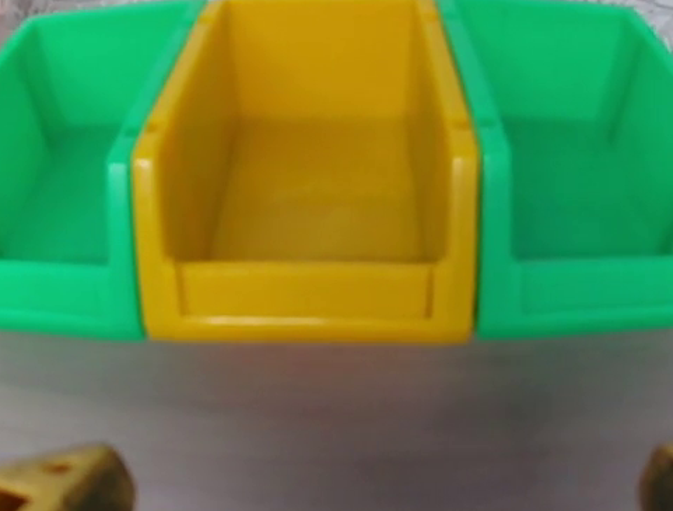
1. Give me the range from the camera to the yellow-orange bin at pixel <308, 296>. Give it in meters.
0.203 m
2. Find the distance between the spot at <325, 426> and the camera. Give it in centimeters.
21.5 cm
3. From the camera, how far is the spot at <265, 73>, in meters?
0.312 m
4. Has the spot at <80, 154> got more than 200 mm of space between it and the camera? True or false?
True
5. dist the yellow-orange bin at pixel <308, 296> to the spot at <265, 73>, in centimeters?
16.1 cm
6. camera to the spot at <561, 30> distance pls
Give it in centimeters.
28.7 cm
